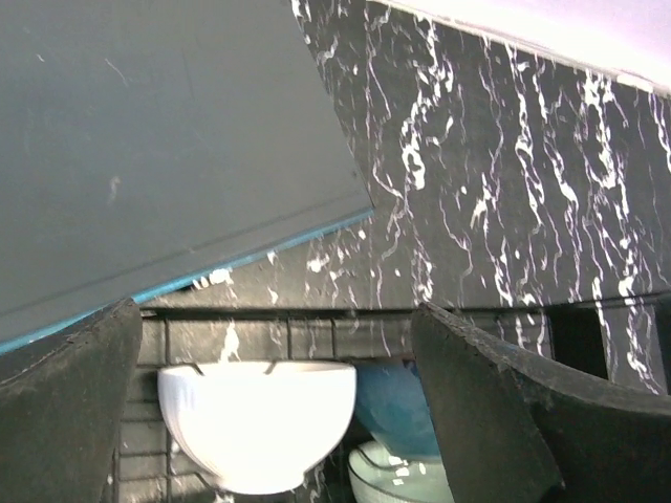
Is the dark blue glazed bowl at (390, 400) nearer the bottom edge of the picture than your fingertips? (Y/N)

Y

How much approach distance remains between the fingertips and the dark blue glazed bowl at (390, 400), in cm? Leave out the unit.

2.7

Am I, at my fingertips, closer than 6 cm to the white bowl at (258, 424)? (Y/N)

N

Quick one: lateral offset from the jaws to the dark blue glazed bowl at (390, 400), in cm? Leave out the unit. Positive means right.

+6.9

